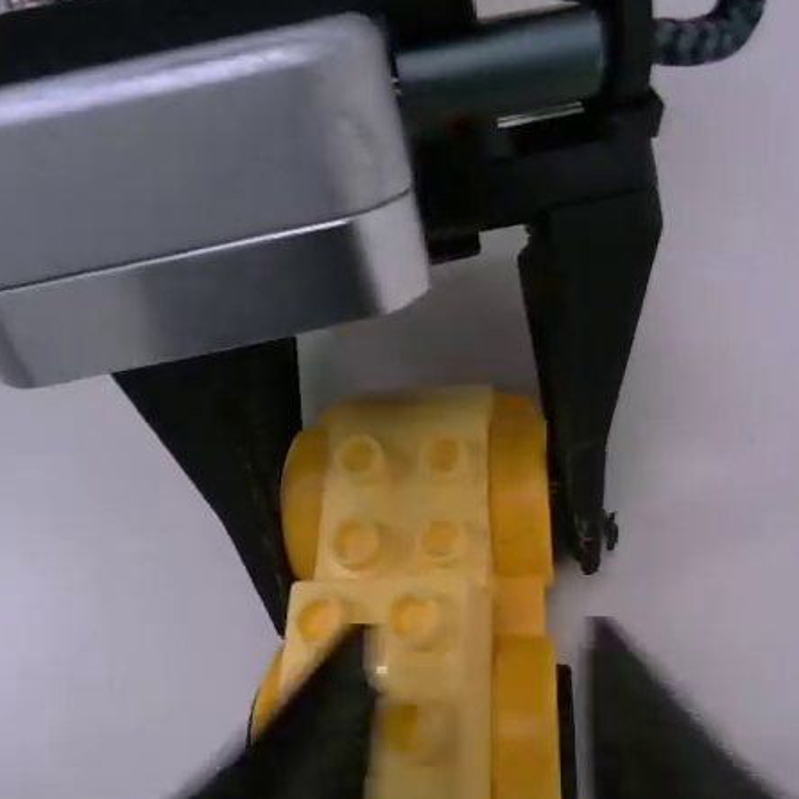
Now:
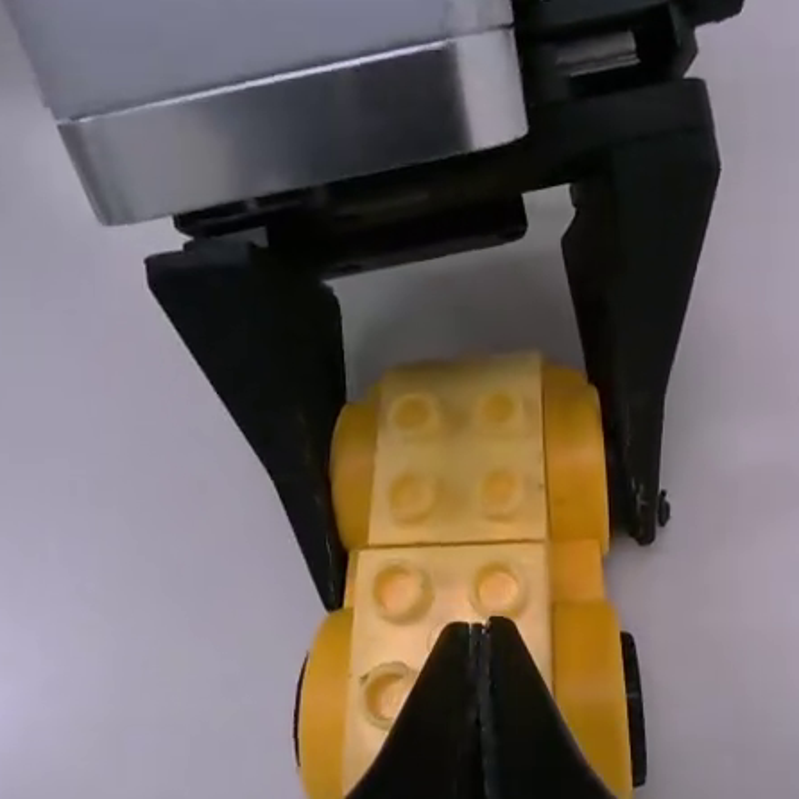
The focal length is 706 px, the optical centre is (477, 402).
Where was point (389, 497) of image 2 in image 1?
[336, 540]
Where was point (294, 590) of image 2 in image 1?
[254, 610]
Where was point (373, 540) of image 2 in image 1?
[316, 587]
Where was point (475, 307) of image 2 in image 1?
[435, 320]
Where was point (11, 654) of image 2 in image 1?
out of view
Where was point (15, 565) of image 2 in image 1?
out of view
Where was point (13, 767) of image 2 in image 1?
out of view
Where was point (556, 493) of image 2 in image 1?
[497, 536]
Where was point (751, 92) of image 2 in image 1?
[724, 88]
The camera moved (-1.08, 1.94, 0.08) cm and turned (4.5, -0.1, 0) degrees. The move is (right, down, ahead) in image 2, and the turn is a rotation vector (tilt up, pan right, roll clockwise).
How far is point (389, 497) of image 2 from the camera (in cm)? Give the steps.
Same point in image 1: (336, 540)
Lens distortion: small
With the camera's turn undone = (336, 540) rotated by (-4.5, 0.1, 0) degrees = (335, 599)
Shift in y = 599 − 497 = 102 px
Pixels from centre = 599 − 402 = 197 px
Depth = (focal length × move down − pixels from centre × move ahead) / shift = (706 × 1.94 − 197 × 0.08) / 102 = (1369.64 − 15.76) / 102 = 1353.88 / 102 = 13.3 cm
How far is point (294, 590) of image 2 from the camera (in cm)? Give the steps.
Same point in image 1: (254, 610)
Lens distortion: small
With the camera's turn undone = (254, 610) rotated by (-4.5, 0.1, 0) degrees = (249, 672)
Shift in y = 672 − 590 = 82 px
Pixels from centre = 672 − 402 = 270 px
Depth = (focal length × move down − pixels from centre × move ahead) / shift = (706 × 1.94 − 270 × 0.08) / 82 = (1369.64 − 21.6) / 82 = 1348.04 / 82 = 16.4 cm
